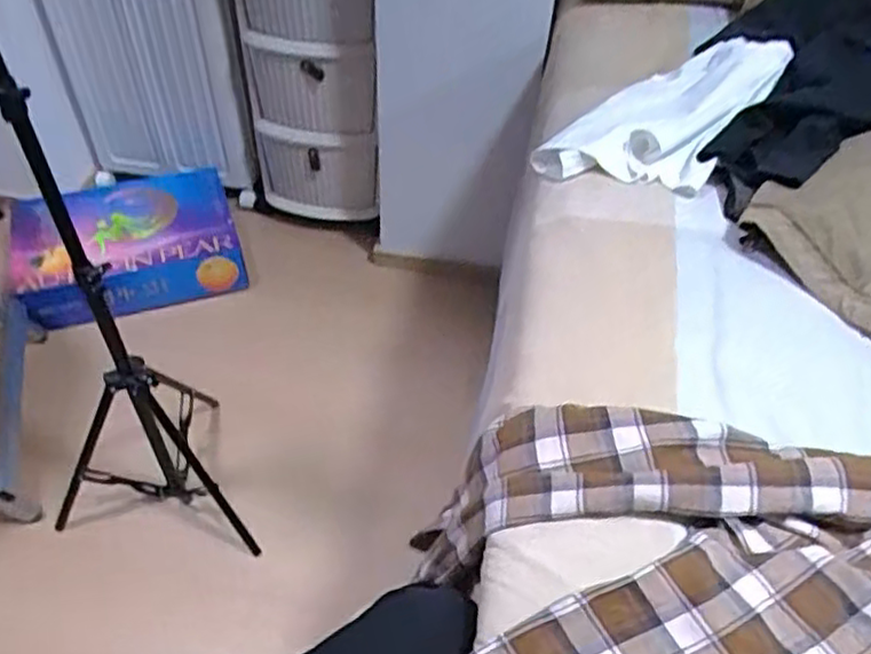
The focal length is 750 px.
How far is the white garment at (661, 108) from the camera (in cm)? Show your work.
Edges: (538, 174), (793, 52)
Actual size ≈ 35.2 cm
Apparent size = √((793 - 538)² + (174 - 52)²) = 283 px
Depth = focal length · actual size / apparent size = 750 · 35.2 / 283 = 93.3 cm
